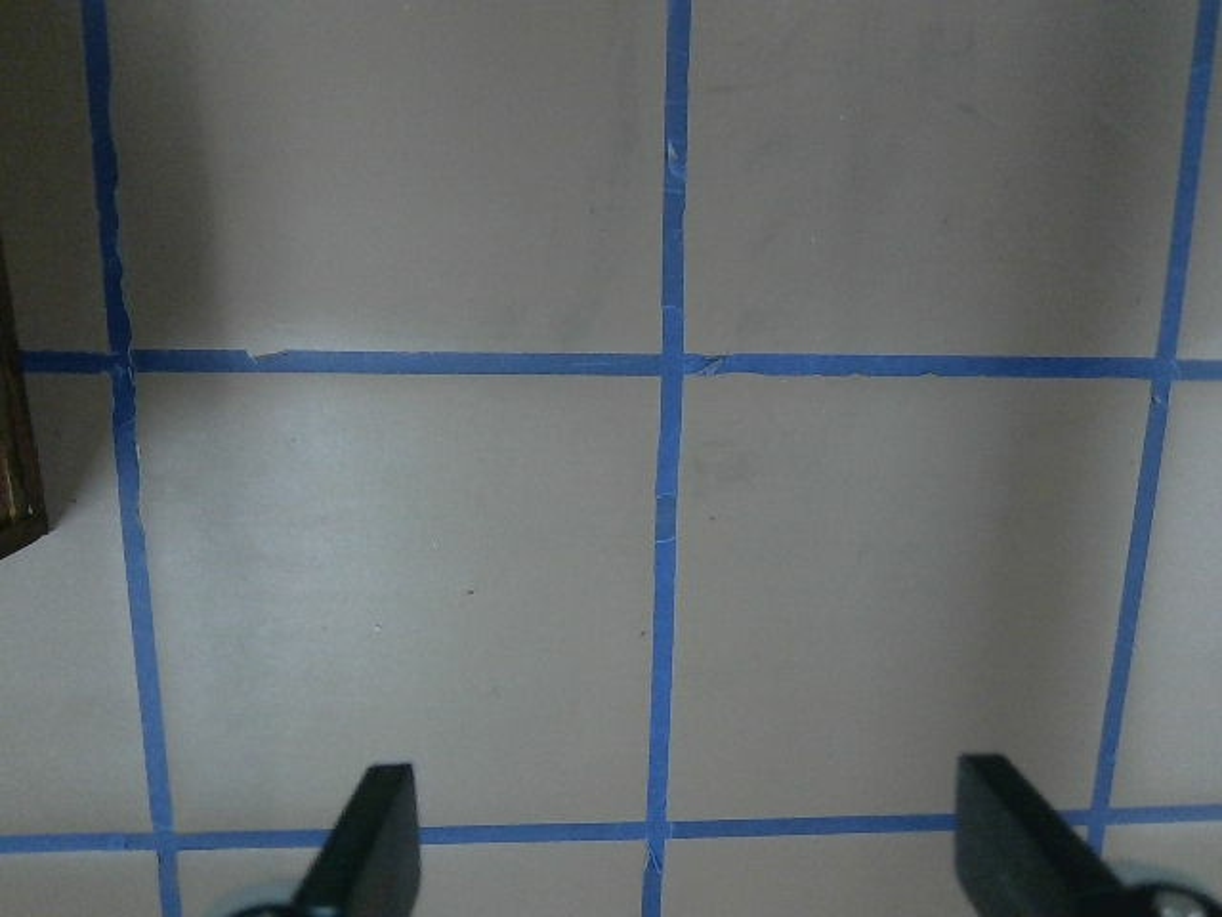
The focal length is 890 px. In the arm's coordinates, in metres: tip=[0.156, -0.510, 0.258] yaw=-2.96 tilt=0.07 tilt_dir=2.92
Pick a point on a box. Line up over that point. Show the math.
Box: pixel (16, 478)
Going straight down, the gripper lands at: (605, 502)
Offset right in the image ≈ -0.262 m
Offset up in the image ≈ 0.024 m
Image right, in the arm's axes = (cos(yaw), sin(yaw)) = (cos(-2.96), sin(-2.96)) = (-0.984, -0.181)
Image up, in the arm's axes = (-sin(yaw), cos(yaw)) = (0.181, -0.984)
Move = offset right · image right + offset up · image up = -0.262 · (-0.984, -0.181) + 0.024 · (0.181, -0.984) = (0.262, 0.024) m
Target = tip + move = (0.156, -0.510) + (0.262, 0.024) = (0.418, -0.486) m
Length of the move = √(0.262² + 0.024²) = 0.263 m
Lined up before moving (within 0.02 m)? 0.263 ≥ 0.02, so no
